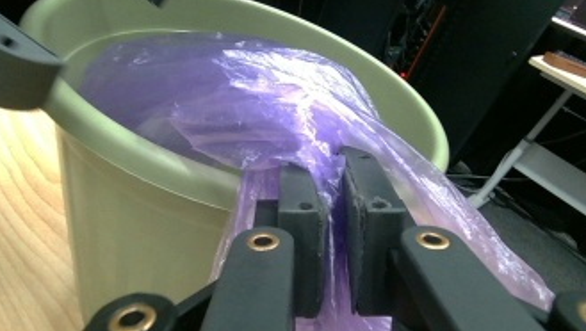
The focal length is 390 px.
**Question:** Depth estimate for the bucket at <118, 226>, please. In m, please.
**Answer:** The bucket at <118, 226> sits about 0.158 metres away.

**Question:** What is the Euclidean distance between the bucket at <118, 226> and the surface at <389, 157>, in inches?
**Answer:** roughly 4.3 inches

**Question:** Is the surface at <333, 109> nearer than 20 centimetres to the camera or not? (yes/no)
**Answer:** yes

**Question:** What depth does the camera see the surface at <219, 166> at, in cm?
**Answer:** It's roughly 12.0 centimetres from the lens.

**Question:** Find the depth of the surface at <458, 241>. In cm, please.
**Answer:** Approximately 6.8 centimetres.

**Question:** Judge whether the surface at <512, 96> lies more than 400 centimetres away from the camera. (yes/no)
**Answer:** no

